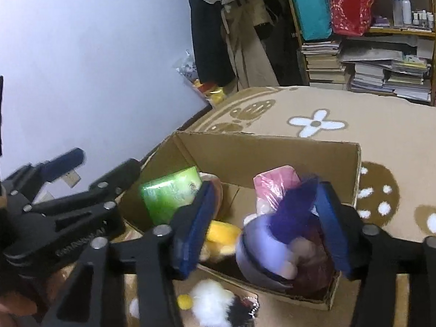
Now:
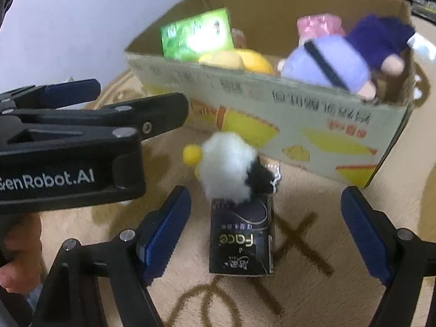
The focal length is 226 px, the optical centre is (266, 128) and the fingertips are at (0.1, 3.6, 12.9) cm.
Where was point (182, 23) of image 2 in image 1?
[161, 186]
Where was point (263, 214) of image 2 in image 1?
out of view
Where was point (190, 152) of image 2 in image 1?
[183, 300]
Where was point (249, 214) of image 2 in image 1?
out of view
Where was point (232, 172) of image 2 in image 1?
[216, 313]
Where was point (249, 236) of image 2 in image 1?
out of view
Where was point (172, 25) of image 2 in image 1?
[151, 186]
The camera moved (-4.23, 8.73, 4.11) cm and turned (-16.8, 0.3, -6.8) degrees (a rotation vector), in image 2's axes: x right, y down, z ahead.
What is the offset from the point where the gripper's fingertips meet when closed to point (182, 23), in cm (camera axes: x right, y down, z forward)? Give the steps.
In image 1: (161, 186)
Lens distortion: too large to triangulate
Estimated depth: about 20.5 cm
Right of the camera: about -8.6 cm
Down from the camera: about -10.9 cm
Offset = (right, down, depth) - fingertips = (-8.6, -10.9, 20.5) - (0.1, 3.6, 12.9) = (-8.7, -14.5, 7.6) cm
Would the fingertips close on that exact spot? no
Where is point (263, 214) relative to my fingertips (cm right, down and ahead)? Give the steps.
In image 1: out of view, so can't triangulate
Estimated depth: about 16.3 cm
Right of the camera: about -0.2 cm
Down from the camera: about 6.5 cm
Offset = (right, down, depth) - fingertips = (-0.2, 6.5, 16.3) - (0.1, 3.6, 12.9) = (-0.3, 2.9, 3.4) cm
Would the fingertips close on that exact spot? no
